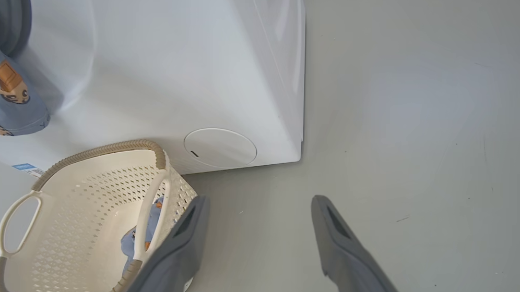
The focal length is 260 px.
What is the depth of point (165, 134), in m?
0.352
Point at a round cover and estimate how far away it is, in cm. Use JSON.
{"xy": [219, 147], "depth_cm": 37.0}
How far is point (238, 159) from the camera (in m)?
0.396
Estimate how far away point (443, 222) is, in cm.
28.9
